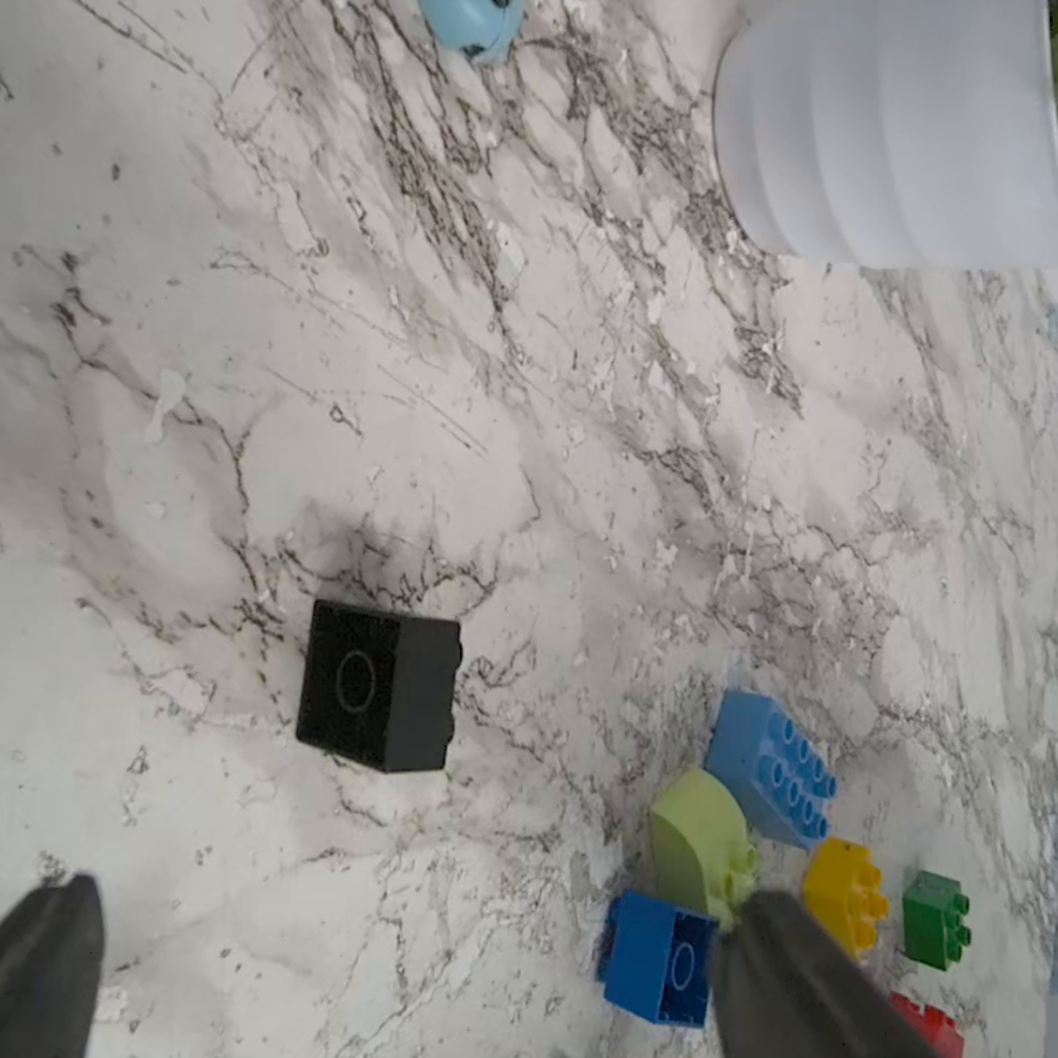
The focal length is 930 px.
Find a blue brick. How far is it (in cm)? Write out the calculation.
Pixel: (768, 766)
Edges: (722, 708), (822, 840)
Span in the image = sqrt((822 - 722)^2 + (840 - 708)^2) = 166 px
Physical span ≈ 6.7 cm
Distance = focal length * physical span / span in the image = 930 * 6.7 / 166 = 37.5 cm
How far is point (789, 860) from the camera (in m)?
0.398
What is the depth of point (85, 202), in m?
0.191
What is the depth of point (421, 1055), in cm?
24.8
